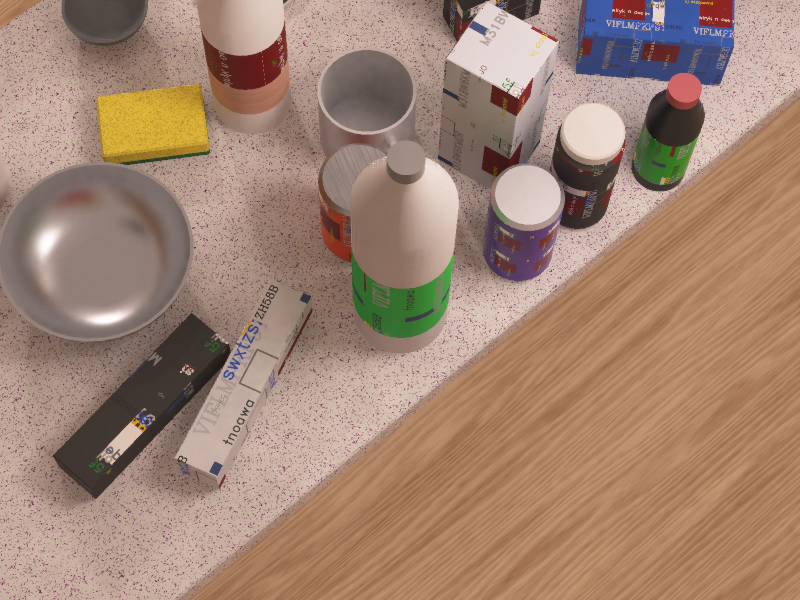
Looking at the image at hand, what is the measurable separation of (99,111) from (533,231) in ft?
1.46

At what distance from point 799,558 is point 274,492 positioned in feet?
3.80

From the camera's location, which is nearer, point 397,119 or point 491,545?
point 397,119

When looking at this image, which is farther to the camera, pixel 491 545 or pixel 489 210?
pixel 491 545

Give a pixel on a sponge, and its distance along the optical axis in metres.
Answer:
(153, 125), 1.682 metres

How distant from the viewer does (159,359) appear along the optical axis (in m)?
1.58

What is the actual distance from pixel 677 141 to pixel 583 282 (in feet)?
3.48

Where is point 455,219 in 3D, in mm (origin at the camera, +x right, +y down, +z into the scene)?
(45, -65, 1421)

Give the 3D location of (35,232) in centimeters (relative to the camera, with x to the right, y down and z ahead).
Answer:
(-34.0, -6.3, 164.2)

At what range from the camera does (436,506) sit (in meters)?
2.51

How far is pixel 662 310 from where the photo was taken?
2.63 m

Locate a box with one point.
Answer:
[143,405]

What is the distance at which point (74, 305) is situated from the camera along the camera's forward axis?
1632mm

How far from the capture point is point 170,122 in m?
1.68

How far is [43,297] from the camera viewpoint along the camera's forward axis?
5.337 ft

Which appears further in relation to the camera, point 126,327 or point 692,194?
point 692,194

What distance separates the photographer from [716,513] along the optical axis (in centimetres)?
251.6

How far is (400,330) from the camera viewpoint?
157.0 centimetres

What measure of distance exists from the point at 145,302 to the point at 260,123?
208 mm
